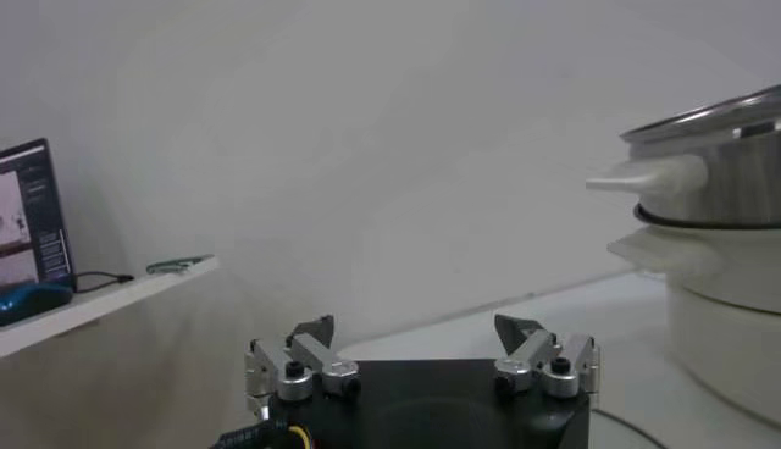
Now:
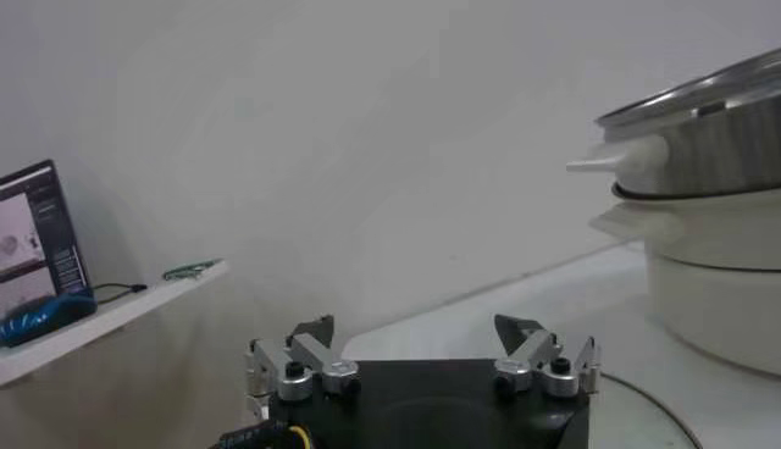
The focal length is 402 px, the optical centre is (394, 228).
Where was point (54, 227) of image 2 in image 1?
[42, 209]
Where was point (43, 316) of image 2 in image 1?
[9, 304]
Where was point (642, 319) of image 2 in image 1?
[656, 354]
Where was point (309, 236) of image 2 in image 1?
[306, 237]
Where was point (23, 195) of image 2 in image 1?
[13, 174]
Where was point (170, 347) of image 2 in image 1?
[154, 342]
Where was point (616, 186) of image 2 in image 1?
[639, 208]
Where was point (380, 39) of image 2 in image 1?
[394, 39]
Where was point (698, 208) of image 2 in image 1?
[736, 239]
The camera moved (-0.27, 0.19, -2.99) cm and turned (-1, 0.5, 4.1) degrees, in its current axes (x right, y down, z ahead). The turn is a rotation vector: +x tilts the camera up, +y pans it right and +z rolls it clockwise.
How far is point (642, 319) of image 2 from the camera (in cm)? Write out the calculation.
In image 1: (656, 354)
Lens distortion: small
Corrected for the turn = (656, 354) rotated by (1, -0.5, -4.1) degrees = (658, 327)
Shift in x = 658 - 642 = 16 px
Pixels from centre = 658 - 394 = 264 px
Depth = (focal length * move right - pixels from centre * move ahead) / shift = (402 * (-0.27) - 264 * (-2.99)) / 16 = (-108.54 - (-789.36)) / 16 = 680.82 / 16 = 42.6 cm
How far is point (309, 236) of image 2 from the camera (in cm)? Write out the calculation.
In image 1: (306, 237)
Lens distortion: small
Corrected for the turn = (306, 237) rotated by (1, -0.5, -4.1) degrees = (303, 236)
Shift in x = 303 - 309 = -6 px, too small to triangulate
Estimated depth: about 69.2 cm
